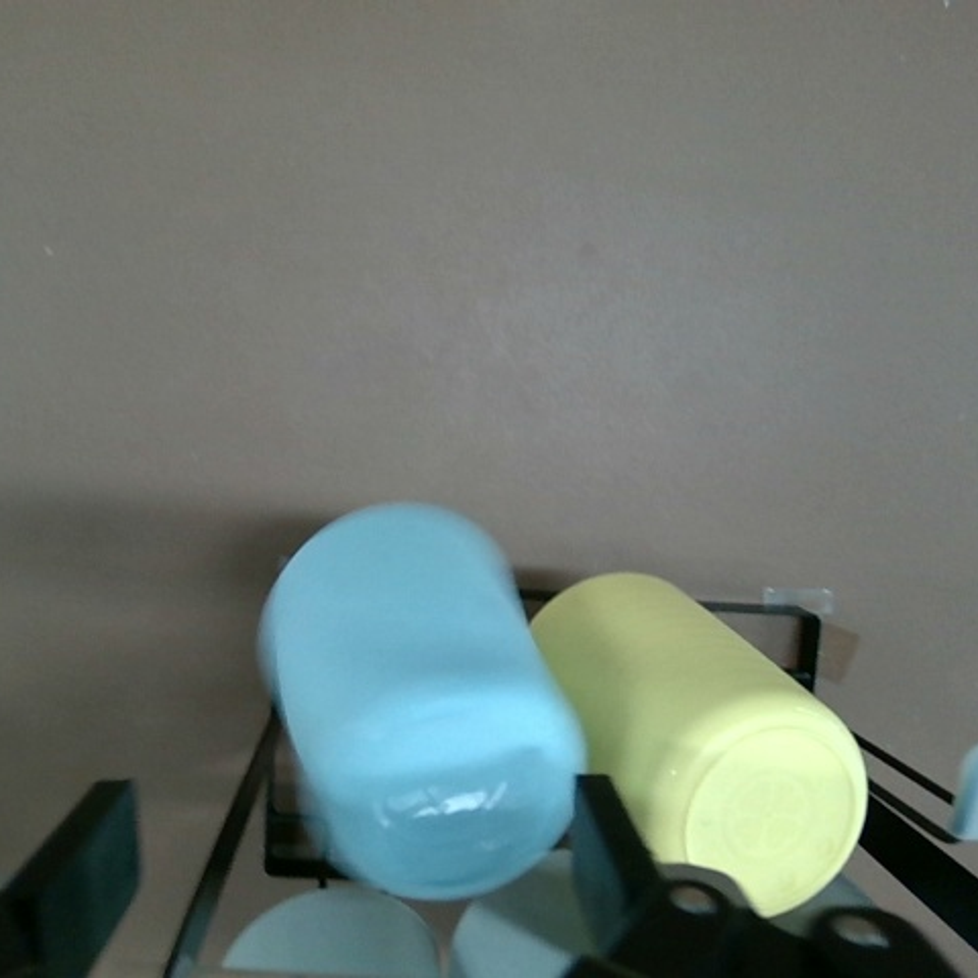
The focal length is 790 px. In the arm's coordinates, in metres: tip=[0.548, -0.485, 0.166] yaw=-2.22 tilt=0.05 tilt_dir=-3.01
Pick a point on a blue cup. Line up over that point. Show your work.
Blue cup: pixel (412, 703)
Where the gripper would land: (358, 796)
Error right in the picture ~ 0.012 m
Error up in the picture ~ 0.019 m
Picture right, in the arm's axes = (cos(yaw), sin(yaw)) = (cos(-2.22), sin(-2.22)) = (-0.605, -0.797)
Picture up, in the arm's axes = (-sin(yaw), cos(yaw)) = (0.797, -0.605)
Move = error right * picture right + error up * picture up = 0.012 * (-0.605, -0.797) + 0.019 * (0.797, -0.605) = (0.008, -0.021) m
Goal = tip + move = (0.548, -0.485) + (0.008, -0.021) = (0.556, -0.506) m
Distance to move = sqrt(0.008**2 + (-0.021)**2) = 0.022 m
Lined up before the move (within 0.02 m)? 0.022 >= 0.02, so no
